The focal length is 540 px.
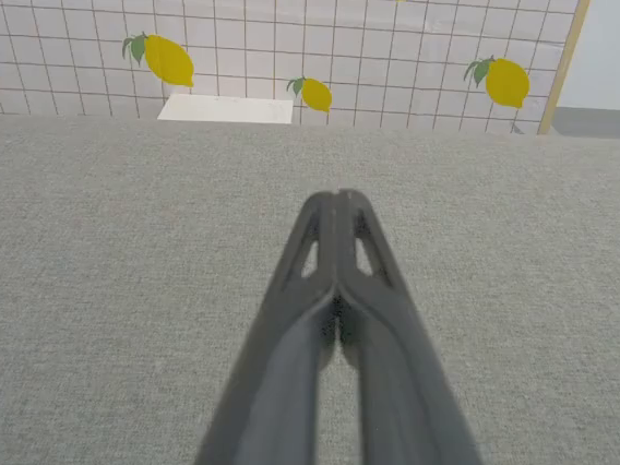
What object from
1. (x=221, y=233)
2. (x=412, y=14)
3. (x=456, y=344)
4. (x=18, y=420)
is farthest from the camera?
(x=412, y=14)

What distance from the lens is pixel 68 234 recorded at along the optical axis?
11.83 inches

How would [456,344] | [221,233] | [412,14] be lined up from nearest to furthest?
[456,344], [221,233], [412,14]

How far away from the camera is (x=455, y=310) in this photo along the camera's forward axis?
0.879ft

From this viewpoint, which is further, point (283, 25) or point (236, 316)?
point (283, 25)

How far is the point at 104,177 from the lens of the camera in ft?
1.14

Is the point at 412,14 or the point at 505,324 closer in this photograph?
the point at 505,324

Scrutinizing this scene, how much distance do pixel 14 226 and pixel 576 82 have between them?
1117 millimetres

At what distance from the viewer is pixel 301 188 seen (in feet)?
1.14

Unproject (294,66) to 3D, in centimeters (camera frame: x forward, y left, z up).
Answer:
(89.1, 2.8, 28.8)

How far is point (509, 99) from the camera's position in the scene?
927 millimetres

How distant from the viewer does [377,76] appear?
903 mm

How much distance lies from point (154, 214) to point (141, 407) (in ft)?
0.42

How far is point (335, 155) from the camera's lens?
0.39 metres

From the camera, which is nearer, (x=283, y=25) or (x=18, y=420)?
(x=18, y=420)

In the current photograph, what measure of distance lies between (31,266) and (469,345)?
0.22 m

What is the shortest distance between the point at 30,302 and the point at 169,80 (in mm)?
728

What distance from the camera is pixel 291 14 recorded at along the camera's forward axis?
835 millimetres

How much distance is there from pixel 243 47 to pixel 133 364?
0.73m

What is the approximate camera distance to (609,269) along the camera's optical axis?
29.7cm

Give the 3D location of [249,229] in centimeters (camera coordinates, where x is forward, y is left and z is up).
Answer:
(30.8, 3.5, 0.2)

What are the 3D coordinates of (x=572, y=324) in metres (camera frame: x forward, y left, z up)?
(0.264, -0.129, -0.045)

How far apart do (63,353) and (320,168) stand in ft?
0.65
